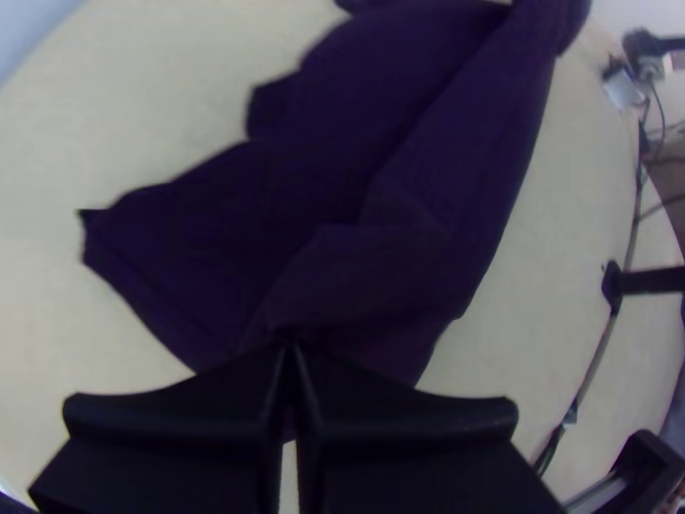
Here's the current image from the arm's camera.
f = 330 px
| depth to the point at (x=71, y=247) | 202 mm |
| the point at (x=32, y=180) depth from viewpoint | 200 mm |
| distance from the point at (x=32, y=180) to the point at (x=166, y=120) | 152 mm |
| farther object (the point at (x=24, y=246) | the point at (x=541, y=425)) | The point at (x=541, y=425) |
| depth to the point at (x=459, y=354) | 246 mm |
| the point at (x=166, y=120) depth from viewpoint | 230 mm |
